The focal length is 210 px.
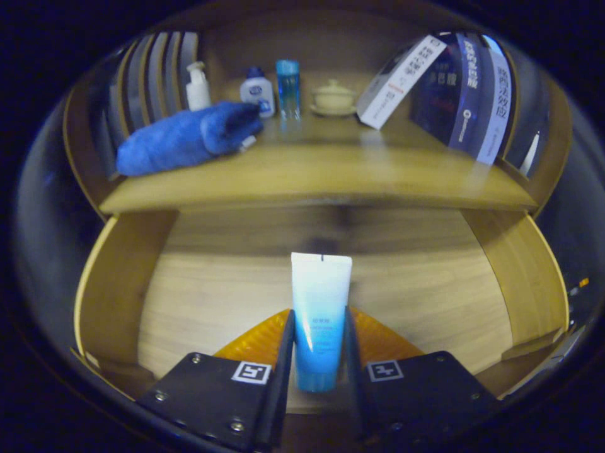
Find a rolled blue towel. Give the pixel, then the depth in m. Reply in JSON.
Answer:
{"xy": [188, 138], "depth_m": 0.157}

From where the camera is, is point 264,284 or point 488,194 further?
point 264,284

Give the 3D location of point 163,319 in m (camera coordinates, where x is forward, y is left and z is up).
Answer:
(0.180, 0.171, -0.123)

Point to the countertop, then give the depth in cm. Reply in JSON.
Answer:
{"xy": [317, 179], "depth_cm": 15.5}

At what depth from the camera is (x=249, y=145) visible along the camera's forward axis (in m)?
0.220

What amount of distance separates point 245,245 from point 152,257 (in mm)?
145

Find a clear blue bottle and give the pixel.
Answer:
[288,88]

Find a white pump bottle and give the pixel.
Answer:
(197, 88)

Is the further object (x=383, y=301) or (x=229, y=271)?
(x=229, y=271)

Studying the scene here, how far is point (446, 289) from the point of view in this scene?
191 millimetres

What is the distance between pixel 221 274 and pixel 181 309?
0.074 meters

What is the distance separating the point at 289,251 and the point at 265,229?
0.056m

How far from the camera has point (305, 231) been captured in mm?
275

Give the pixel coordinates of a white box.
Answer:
[396,82]

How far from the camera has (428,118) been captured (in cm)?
26.5

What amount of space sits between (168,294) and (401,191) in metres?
0.284

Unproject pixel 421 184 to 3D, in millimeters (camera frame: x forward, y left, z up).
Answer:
(149, -99, 42)

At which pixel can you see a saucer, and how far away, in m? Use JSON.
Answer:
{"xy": [334, 112], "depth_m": 0.298}

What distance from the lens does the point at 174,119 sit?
175 mm

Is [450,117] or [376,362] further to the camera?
[450,117]

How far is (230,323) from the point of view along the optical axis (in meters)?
0.184

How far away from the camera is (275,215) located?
0.301 meters

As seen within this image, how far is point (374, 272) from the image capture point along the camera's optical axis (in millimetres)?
222
